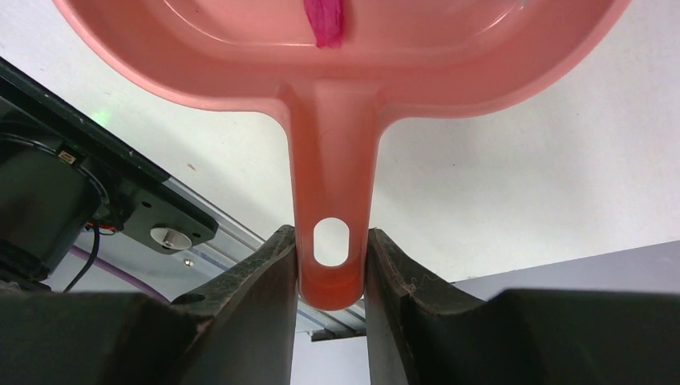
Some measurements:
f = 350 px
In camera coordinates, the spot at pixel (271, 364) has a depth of 3.7 inches.
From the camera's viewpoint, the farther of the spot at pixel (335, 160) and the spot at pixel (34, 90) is the spot at pixel (34, 90).
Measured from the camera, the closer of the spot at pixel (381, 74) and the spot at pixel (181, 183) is the spot at pixel (381, 74).
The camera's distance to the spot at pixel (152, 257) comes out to 11.9 inches.
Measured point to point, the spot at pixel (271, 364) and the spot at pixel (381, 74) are 3.5 inches apart.
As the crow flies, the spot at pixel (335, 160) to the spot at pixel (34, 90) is 6.7 inches.
